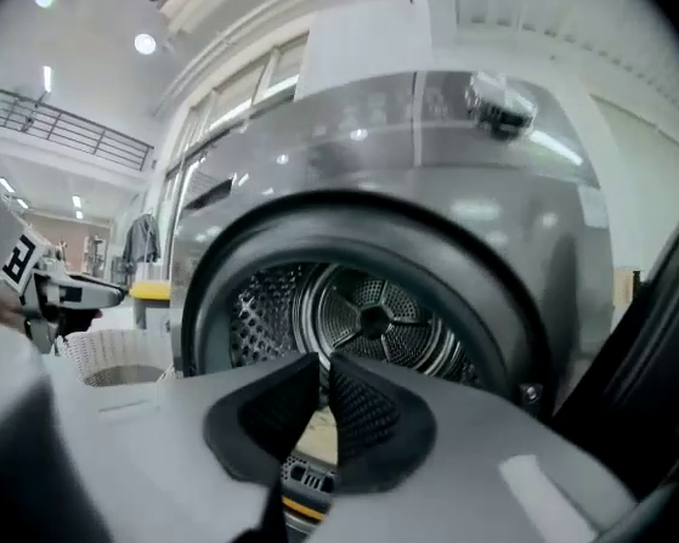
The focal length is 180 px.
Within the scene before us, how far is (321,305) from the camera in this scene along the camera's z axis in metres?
0.639

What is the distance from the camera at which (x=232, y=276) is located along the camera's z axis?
0.670ft

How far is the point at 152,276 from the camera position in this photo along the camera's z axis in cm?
255.1

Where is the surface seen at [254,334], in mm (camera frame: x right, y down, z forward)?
(-225, 172, 450)

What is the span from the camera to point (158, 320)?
21.38 inches

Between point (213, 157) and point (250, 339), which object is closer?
point (213, 157)

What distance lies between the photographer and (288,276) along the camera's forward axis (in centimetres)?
56.4

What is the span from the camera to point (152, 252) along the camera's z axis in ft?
7.083

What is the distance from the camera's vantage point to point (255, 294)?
0.454 meters

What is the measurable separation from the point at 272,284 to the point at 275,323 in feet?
0.405

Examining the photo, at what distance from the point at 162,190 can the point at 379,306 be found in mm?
4773

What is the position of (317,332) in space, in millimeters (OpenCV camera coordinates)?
(-75, 213, 627)

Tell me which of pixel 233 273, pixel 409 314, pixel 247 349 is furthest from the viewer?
pixel 409 314

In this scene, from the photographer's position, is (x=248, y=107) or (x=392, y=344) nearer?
(x=392, y=344)

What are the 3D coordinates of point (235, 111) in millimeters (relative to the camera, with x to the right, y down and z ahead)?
(-1565, -2478, 1995)

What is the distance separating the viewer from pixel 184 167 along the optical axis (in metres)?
2.347

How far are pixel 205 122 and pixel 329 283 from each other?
425.7 cm

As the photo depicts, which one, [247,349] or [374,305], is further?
[374,305]

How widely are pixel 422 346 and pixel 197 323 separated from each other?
57.1cm

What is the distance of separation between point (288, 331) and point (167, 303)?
1.762 ft

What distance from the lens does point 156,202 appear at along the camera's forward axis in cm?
262.6

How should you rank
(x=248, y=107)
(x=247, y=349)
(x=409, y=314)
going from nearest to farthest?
(x=247, y=349), (x=409, y=314), (x=248, y=107)

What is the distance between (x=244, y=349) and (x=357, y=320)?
358 millimetres
